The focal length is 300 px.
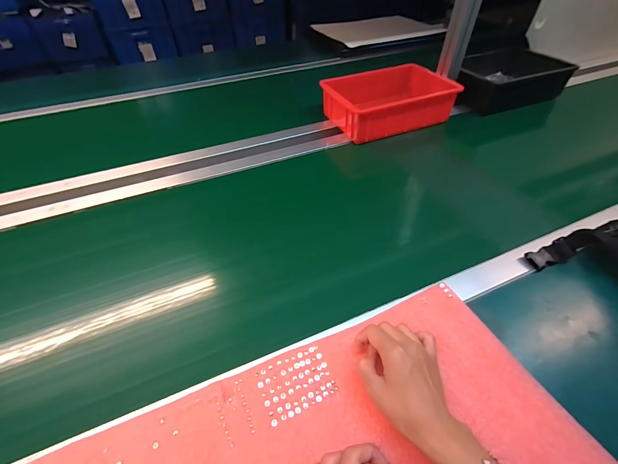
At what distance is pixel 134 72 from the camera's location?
6.729ft

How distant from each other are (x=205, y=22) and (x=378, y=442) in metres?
2.541

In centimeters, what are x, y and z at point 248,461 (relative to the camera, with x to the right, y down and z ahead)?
(-5.8, 21.9, 28.2)

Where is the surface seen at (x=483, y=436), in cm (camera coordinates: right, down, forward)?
(17.2, 20.3, 29.3)

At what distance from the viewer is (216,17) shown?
6.754 feet

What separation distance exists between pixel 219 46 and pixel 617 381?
101.95 inches

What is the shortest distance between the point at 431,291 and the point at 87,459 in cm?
41.7

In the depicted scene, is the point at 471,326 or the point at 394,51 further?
the point at 394,51

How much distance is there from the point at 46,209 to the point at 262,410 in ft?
1.831

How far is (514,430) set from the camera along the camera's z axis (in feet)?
0.969

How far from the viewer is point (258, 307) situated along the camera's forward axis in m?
0.615

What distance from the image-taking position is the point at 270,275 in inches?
25.27

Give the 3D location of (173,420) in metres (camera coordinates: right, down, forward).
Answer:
(-0.140, 0.195, 0.305)

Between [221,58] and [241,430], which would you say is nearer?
[241,430]

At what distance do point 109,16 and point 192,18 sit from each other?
494 mm

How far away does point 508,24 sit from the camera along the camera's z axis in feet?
4.757

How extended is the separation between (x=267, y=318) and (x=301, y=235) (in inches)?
7.61

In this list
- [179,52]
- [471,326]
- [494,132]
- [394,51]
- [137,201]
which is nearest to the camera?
[471,326]

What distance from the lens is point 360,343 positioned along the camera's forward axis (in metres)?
0.339

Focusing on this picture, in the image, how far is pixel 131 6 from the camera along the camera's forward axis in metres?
1.844

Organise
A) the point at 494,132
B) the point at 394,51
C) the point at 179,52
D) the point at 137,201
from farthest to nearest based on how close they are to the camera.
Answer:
the point at 179,52
the point at 394,51
the point at 494,132
the point at 137,201

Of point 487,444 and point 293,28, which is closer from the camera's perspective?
point 487,444

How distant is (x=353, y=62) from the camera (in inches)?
43.27
